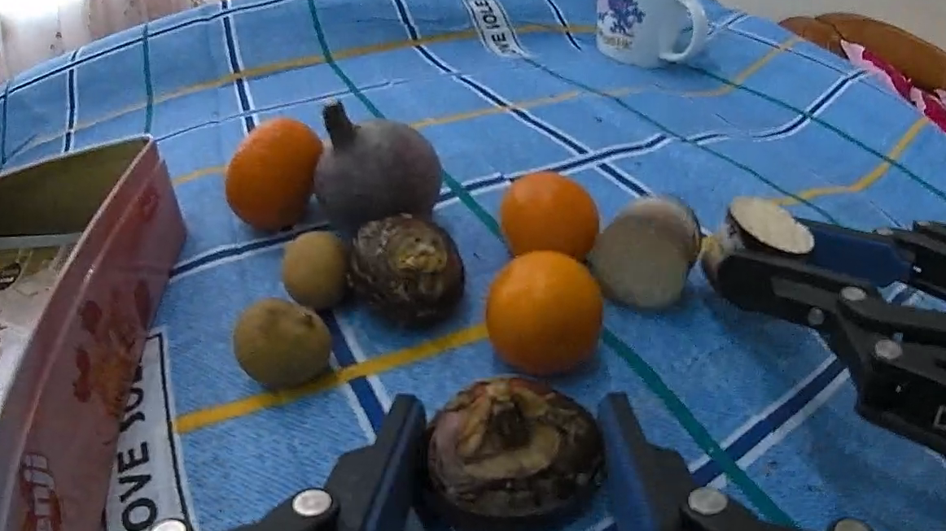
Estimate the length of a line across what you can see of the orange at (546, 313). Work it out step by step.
Actual size: about 3.3 cm
Edges: (486, 313), (602, 313)
Size in pixels = 602 - 486 = 116 px
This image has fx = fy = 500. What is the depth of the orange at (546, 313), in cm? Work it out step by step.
Depth = focal length * actual size / size in pixels = 500 * 3.3 / 116 = 14.2 cm
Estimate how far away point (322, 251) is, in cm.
15.1
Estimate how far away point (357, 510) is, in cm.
7.6
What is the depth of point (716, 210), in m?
0.22
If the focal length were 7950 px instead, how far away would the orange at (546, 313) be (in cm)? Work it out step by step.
Depth = focal length * actual size / size in pixels = 7950 * 3.3 / 116 = 226.2 cm
